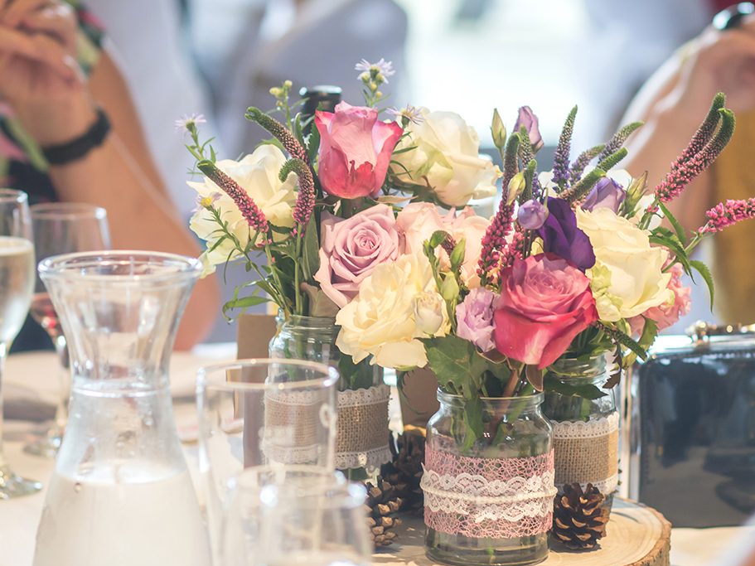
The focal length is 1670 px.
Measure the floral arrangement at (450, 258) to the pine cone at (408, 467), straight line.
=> 0.155 m
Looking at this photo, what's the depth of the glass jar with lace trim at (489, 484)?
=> 0.937 m
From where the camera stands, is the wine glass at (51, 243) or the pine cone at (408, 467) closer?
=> the pine cone
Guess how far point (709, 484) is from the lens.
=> 1.149 m
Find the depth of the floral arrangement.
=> 0.928 m
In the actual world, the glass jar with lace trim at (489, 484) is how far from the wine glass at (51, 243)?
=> 0.547 m
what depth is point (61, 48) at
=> 1.737 m
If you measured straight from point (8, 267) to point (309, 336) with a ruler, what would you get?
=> 0.337 m
